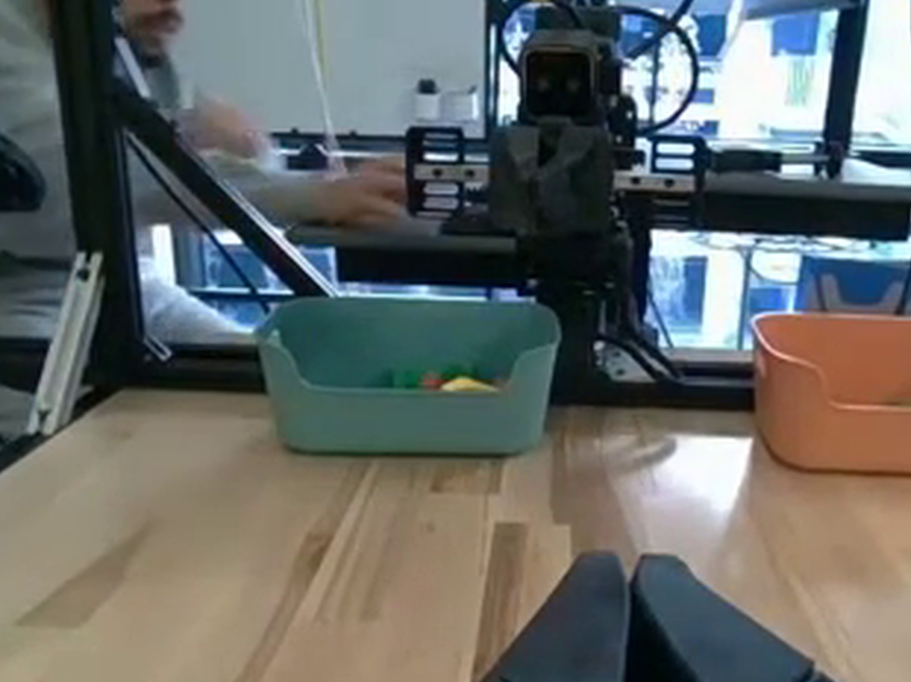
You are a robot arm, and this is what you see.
Would you say the teal tray at column 342, row 342 is wider than 10 centimetres? Return a boolean.
true
Depth reading at the orange tray at column 886, row 365? Measure in cm. Round it. Tell me briefly.
It's roughly 74 centimetres from the lens.
